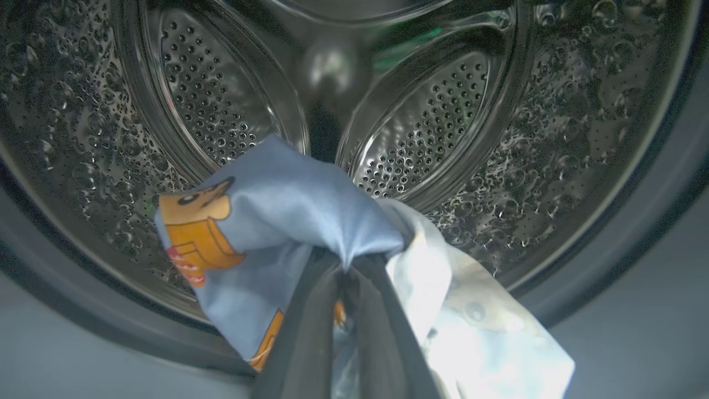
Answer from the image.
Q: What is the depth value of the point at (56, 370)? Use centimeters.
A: 10.9
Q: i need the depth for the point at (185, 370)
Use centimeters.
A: 14.6
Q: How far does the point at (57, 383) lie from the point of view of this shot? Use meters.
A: 0.106
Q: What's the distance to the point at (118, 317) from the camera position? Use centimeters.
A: 14.6
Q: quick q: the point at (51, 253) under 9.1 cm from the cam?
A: No.
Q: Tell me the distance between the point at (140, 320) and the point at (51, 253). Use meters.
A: 0.059
